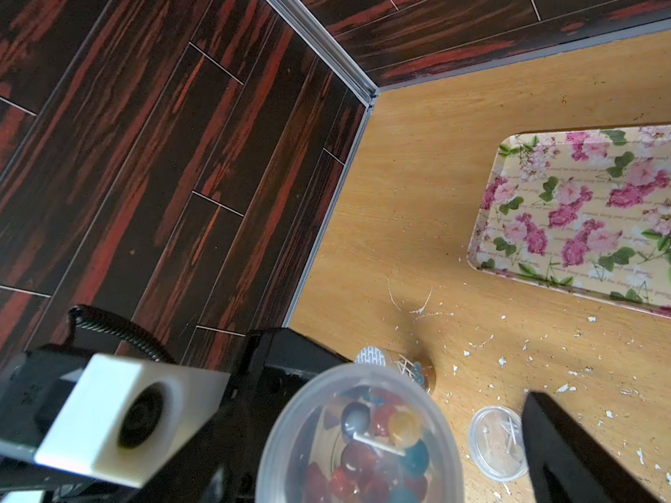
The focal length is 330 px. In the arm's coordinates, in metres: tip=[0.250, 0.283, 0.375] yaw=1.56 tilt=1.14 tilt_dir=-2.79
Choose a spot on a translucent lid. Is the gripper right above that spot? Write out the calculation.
Translucent lid: pixel (496, 444)
Where the gripper would land: (603, 436)
Error right in the picture ≈ -0.069 m
Error up in the picture ≈ -0.007 m
Picture right, in the arm's axes = (cos(yaw), sin(yaw)) = (cos(1.56), sin(1.56)) = (0.011, 1.000)
Picture up, in the arm's axes = (-sin(yaw), cos(yaw)) = (-1.000, 0.011)
Move = error right × picture right + error up × picture up = -0.069 × (0.011, 1.000) + (-0.007) × (-1.000, 0.011) = (0.006, -0.069) m
New position = tip + move = (0.250, 0.283) + (0.006, -0.069) = (0.256, 0.214) m
Distance to move = √(0.006² + (-0.069)²) = 0.069 m
Lined up (within 0.02 m)? 0.069 ≥ 0.02, so no
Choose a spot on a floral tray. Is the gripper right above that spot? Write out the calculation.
Floral tray: pixel (625, 216)
Where the gripper would land: (603, 436)
Error right in the picture ≈ 0.089 m
Error up in the picture ≈ 0.211 m
Picture right, in the arm's axes = (cos(yaw), sin(yaw)) = (cos(1.56), sin(1.56)) = (0.011, 1.000)
Picture up, in the arm's axes = (-sin(yaw), cos(yaw)) = (-1.000, 0.011)
Move = error right × picture right + error up × picture up = 0.089 × (0.011, 1.000) + 0.211 × (-1.000, 0.011) = (-0.210, 0.091) m
New position = tip + move = (0.250, 0.283) + (-0.210, 0.091) = (0.040, 0.374) m
Distance to move = √((-0.210)² + 0.091²) = 0.229 m
Lined up (within 0.02 m)? 0.229 ≥ 0.02, so no
